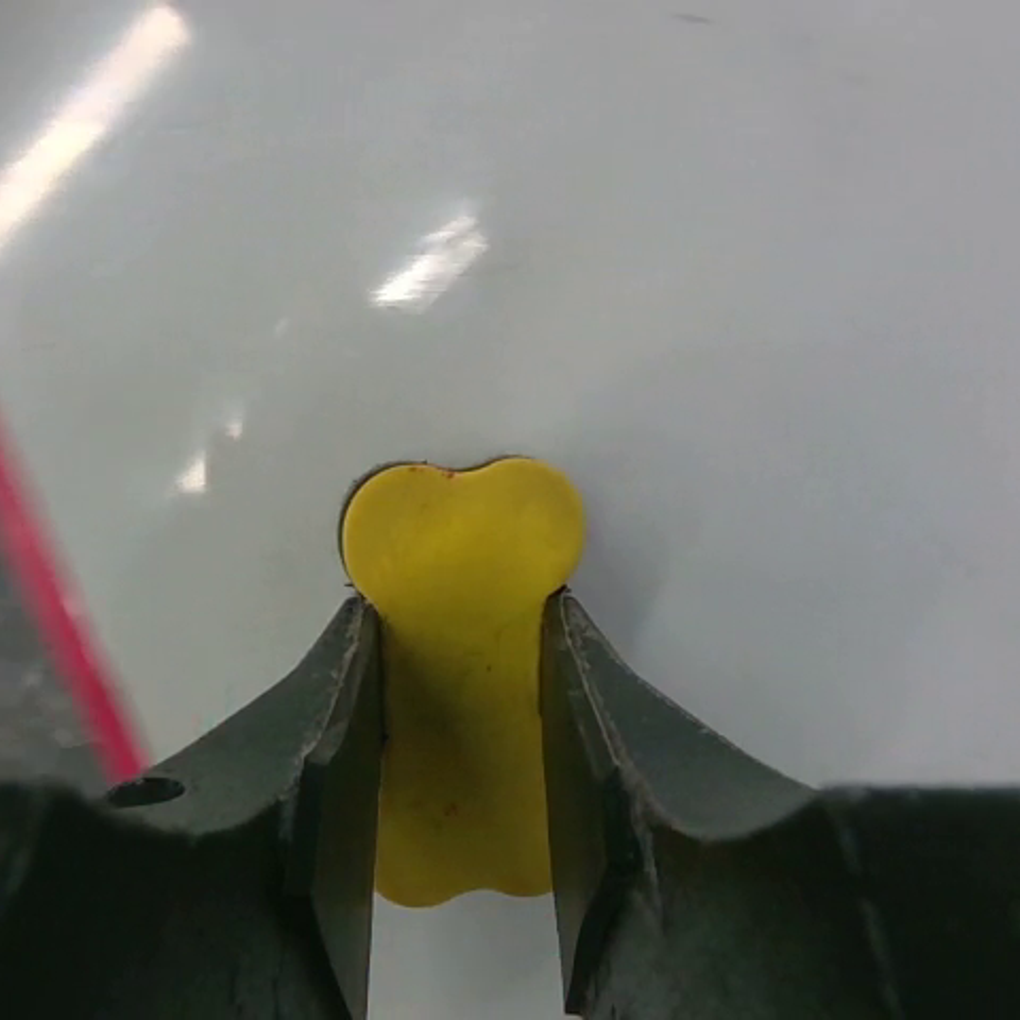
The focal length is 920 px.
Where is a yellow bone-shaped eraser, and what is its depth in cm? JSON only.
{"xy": [457, 536], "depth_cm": 13.5}
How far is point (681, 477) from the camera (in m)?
0.16
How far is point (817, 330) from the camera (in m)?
0.16
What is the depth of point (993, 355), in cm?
17.0
